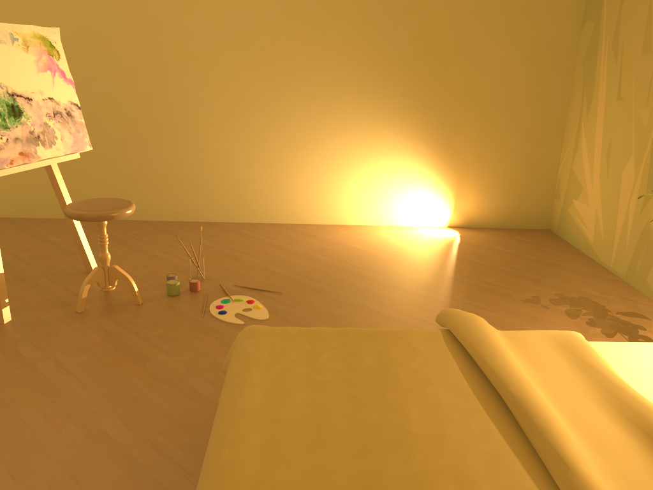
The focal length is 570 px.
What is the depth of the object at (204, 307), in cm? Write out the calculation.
Edge pixels: (207, 293), (202, 317)
Real size ≈ 13.6 cm
Size in the image = √((207 - 202)² + (317 - 293)²) = 25 px
Distance from the camera = focal length · real size / size in the image = 570 · 13.6 / 25 = 310.1 cm
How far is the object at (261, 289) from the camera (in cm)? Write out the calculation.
Edge pixels: (234, 285), (282, 293)
Real size ≈ 28.6 cm
Size in the image = √((282 - 234)² + (293 - 285)²) = 49 px
Distance from the camera = focal length · real size / size in the image = 570 · 28.6 / 49 = 332.7 cm
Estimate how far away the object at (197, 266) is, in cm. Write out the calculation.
Edge pixels: (190, 255), (190, 279)
Real size ≈ 14.7 cm
Size in the image = 279 - 255 = 24 px
Distance from the camera = focal length · real size / size in the image = 570 · 14.7 / 24 = 349.1 cm
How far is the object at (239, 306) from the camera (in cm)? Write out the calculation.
Edge pixels: (209, 309), (267, 309)
Real size ≈ 31.4 cm
Size in the image = 267 - 209 = 58 px
Distance from the camera = focal length · real size / size in the image = 570 · 31.4 / 58 = 308.6 cm
